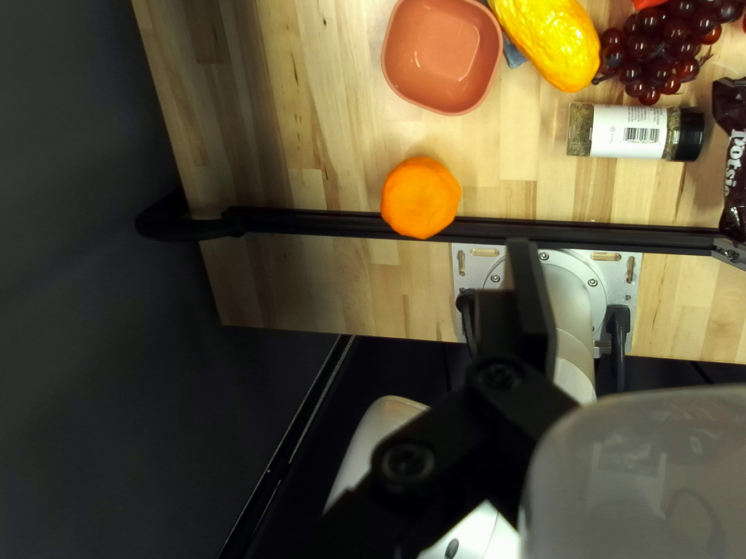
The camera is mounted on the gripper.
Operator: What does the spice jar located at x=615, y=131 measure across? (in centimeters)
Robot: About 4.1 cm
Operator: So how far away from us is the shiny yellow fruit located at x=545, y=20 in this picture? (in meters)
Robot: About 0.437 m
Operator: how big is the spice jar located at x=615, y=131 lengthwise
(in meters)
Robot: About 0.106 m
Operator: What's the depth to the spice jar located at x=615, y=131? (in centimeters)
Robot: About 47.3 cm
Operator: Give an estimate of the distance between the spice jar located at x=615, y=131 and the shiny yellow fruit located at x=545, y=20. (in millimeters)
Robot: About 102 mm
